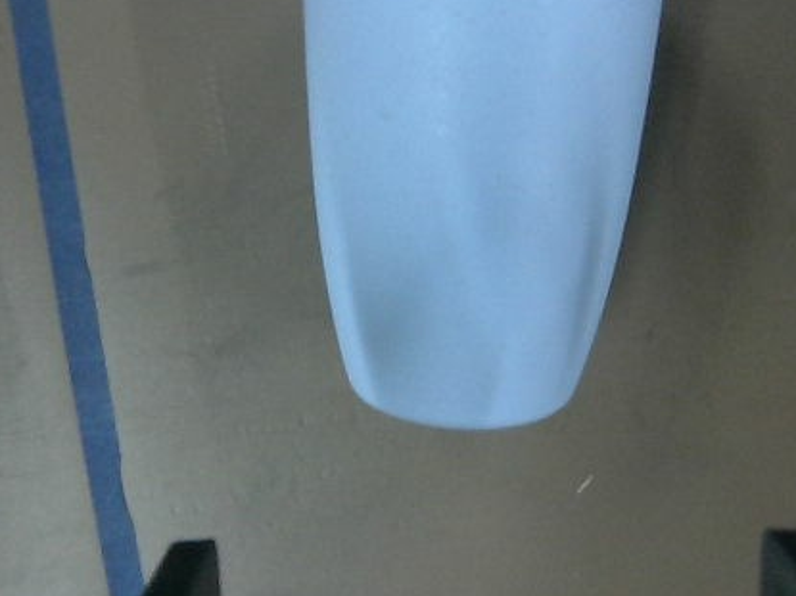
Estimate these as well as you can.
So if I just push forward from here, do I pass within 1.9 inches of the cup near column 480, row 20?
Nope.
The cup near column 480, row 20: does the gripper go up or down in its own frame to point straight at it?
Up.
